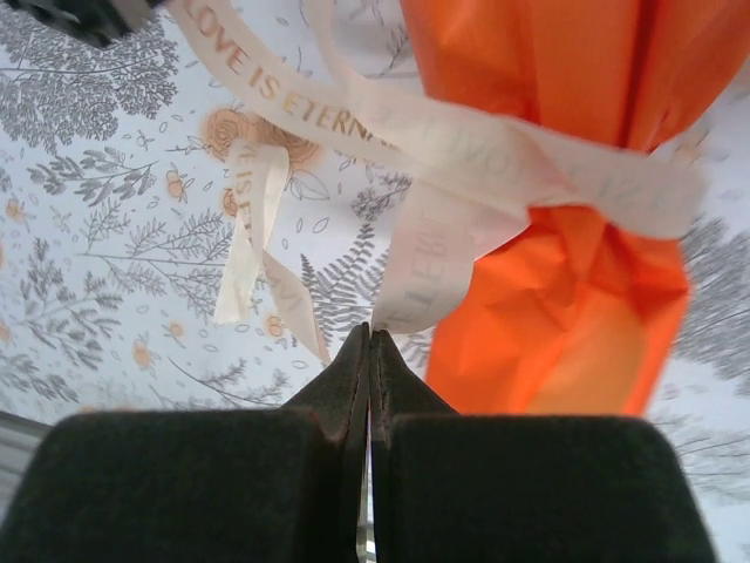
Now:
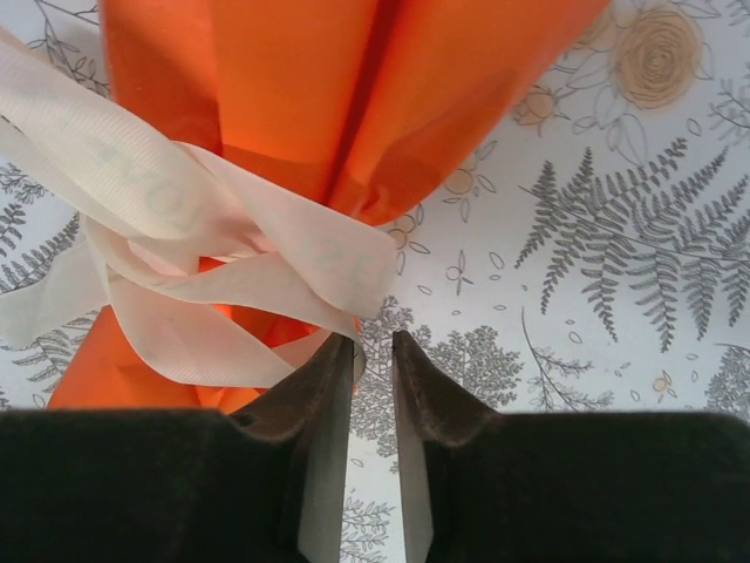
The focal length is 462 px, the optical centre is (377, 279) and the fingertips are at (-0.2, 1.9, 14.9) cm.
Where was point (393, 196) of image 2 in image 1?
[685, 103]
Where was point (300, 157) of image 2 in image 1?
[600, 93]
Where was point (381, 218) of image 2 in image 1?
[677, 129]
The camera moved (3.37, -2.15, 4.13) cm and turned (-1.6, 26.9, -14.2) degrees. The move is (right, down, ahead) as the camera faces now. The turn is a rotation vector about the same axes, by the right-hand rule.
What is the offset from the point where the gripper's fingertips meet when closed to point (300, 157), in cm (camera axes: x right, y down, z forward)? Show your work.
Same point in image 1: (600, 93)
Lens distortion: small
Corrected for the turn = (600, 93) rotated by (1.6, -26.9, 14.2) degrees = (406, 130)
Parallax in x = 406 - 300 = 106 px
Pixels from centre = 406 - 377 = 29 px
Depth = (focal length * move right - pixels from centre * move ahead) / parallax = (462 * 3.37 - 29 * 4.13) / 106 = (1556.94 - 119.77) / 106 = 1437.17 / 106 = 13.6 cm
Right of the camera = (x - centre x) * depth / focal length = (300 - 377) * 13.6 / 462 = -2.3 cm
Down from the camera = (y - centre y) * depth / focal length = (157 - 279) * 13.6 / 462 = -3.6 cm
Offset = (right, down, depth) - fingertips = (-2.3, -3.6, 13.6) - (-0.2, 1.9, 14.9) = (-2.1, -5.5, -1.3) cm
Between the fingers? no
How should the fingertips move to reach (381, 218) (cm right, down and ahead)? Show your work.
Same point in image 1: (677, 129)
Lens distortion: small
Corrected for the turn = (677, 129) rotated by (1.6, -26.9, 14.2) degrees = (452, 183)
Parallax in x = 452 - 381 = 71 px
Pixels from centre = 452 - 377 = 75 px
Depth = (focal length * move right - pixels from centre * move ahead) / parallax = (462 * 3.37 - 75 * 4.13) / 71 = (1556.94 - 309.75) / 71 = 1247.19 / 71 = 17.6 cm
Right of the camera = (x - centre x) * depth / focal length = (381 - 377) * 17.6 / 462 = 0.2 cm
Down from the camera = (y - centre y) * depth / focal length = (218 - 279) * 17.6 / 462 = -2.3 cm
Offset = (right, down, depth) - fingertips = (0.2, -2.3, 17.6) - (-0.2, 1.9, 14.9) = (0.4, -4.2, 2.7) cm
Between the fingers? no
